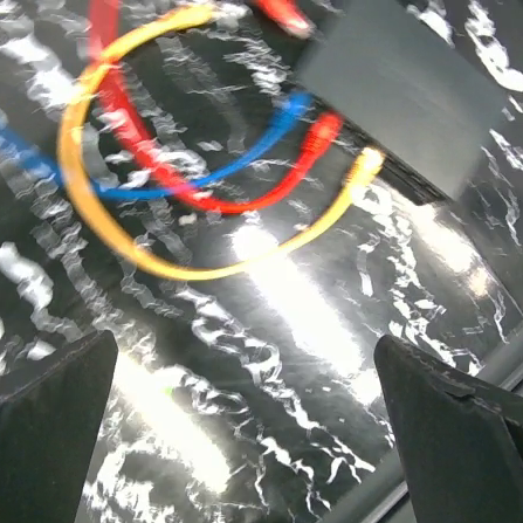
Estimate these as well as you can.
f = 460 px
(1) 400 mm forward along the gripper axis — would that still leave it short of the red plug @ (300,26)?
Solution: Nope
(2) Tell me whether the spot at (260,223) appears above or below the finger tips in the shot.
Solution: In the shot, the spot at (260,223) is above the finger tips.
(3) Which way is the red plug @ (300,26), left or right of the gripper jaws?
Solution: The red plug @ (300,26)? right.
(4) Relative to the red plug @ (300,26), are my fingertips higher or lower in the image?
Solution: In the image, the fingertips appear lower than the red plug @ (300,26).
